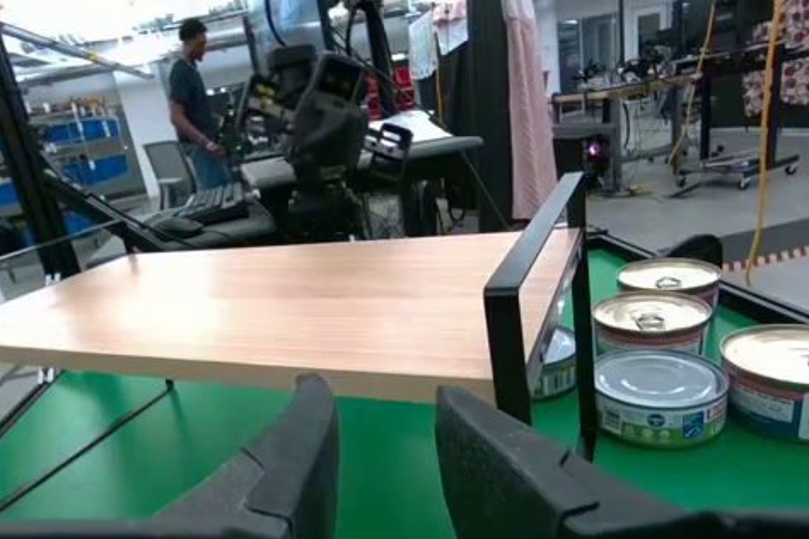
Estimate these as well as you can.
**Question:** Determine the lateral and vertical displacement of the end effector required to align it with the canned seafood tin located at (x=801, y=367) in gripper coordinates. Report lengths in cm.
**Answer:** 27.6 right, then 9.7 down

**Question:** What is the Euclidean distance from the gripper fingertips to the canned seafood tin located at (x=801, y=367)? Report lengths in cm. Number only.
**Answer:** 36.0

